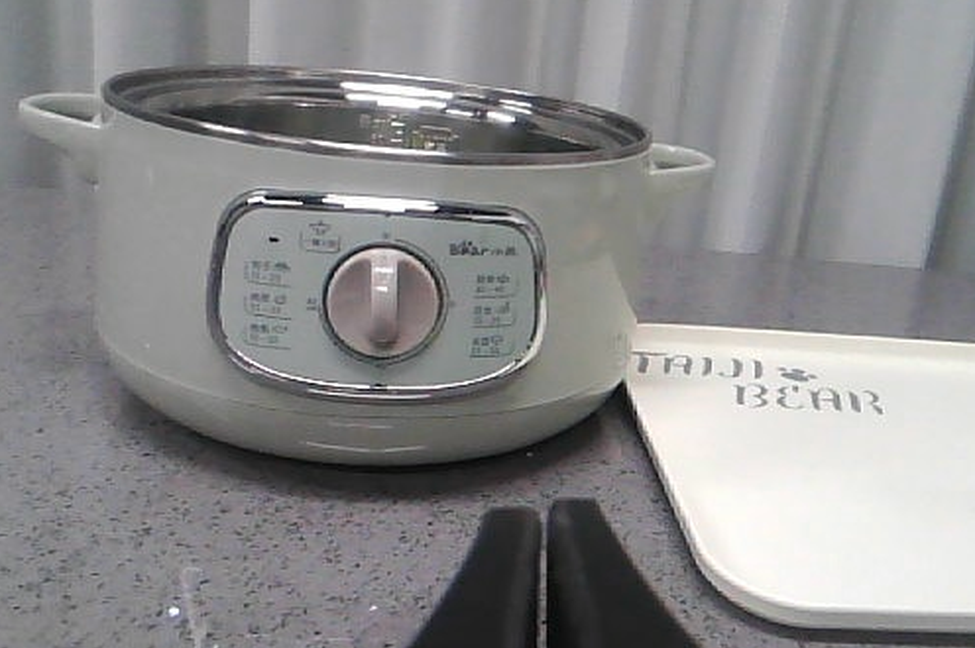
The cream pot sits 21.8 cm from the gripper's fingertips.
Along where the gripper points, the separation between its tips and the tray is 25.6 cm.
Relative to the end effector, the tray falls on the right.
